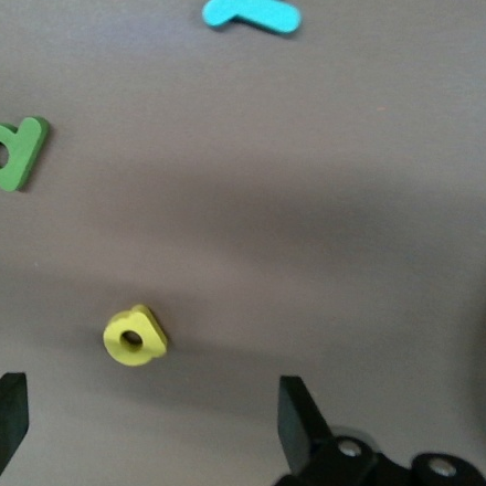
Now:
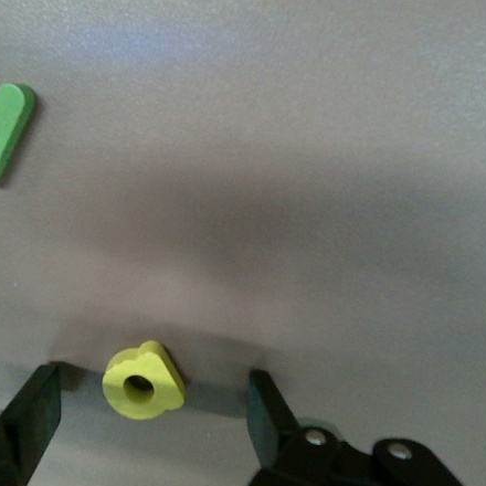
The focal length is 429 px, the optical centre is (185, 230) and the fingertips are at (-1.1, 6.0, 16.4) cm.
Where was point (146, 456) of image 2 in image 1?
[139, 396]
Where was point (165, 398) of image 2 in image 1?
[151, 348]
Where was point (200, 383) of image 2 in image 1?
[179, 336]
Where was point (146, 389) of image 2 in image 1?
[137, 342]
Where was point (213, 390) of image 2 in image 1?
[189, 341]
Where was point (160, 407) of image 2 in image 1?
[148, 355]
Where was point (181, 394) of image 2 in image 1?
[164, 345]
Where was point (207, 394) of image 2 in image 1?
[184, 345]
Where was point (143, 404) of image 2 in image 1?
[135, 354]
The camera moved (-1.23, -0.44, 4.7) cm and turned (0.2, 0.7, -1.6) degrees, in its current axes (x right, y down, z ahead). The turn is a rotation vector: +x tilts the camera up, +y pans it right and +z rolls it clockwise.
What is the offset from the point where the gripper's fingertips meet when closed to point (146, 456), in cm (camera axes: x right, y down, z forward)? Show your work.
Match in image 1: (139, 396)
Lens distortion: small
Without the rotation = (139, 396) rotated by (-0.2, -0.7, 1.6) degrees = (129, 397)
Disparity in y = 397 − 456 = -59 px
Pixels from centre = 397 − 230 = 167 px
Depth = (focal length × move down − pixels from centre × move ahead) / disparity = (429 × (-0.44) − 167 × 4.7) / (-59) = (-188.76 − 784.9) / (-59) = -973.66 / (-59) = 16.5 cm
Right of the camera = (x − centre x) × depth / focal length = (146 − 185) × 16.5 / 429 = -1.5 cm
Down from the camera = (y − centre y) × depth / focal length = (456 − 230) × 16.5 / 429 = 8.7 cm
From the fingertips = (right, down, depth) − fingertips = (-1.5, 8.7, 16.5) − (-1.1, 6.0, 16.4) = (-0.4, 2.7, 0.1) cm
Between the fingers? no
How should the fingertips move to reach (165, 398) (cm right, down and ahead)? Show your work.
Match in image 1: (151, 348)
Lens distortion: small
Without the rotation = (151, 348) rotated by (-0.2, -0.7, 1.6) degrees = (142, 349)
Disparity in y = 349 − 398 = -49 px
Pixels from centre = 349 − 230 = 119 px
Depth = (focal length × move down − pixels from centre × move ahead) / disparity = (429 × (-0.44) − 119 × 4.7) / (-49) = (-188.76 − 559.3) / (-49) = -748.06 / (-49) = 15.3 cm
Right of the camera = (x − centre x) × depth / focal length = (165 − 185) × 15.3 / 429 = -0.7 cm
Down from the camera = (y − centre y) × depth / focal length = (398 − 230) × 15.3 / 429 = 6.0 cm
From the fingertips = (right, down, depth) − fingertips = (-0.7, 6.0, 15.3) − (-1.1, 6.0, 16.4) = (0.4, 0.0, -1.1) cm
Between the fingers? yes
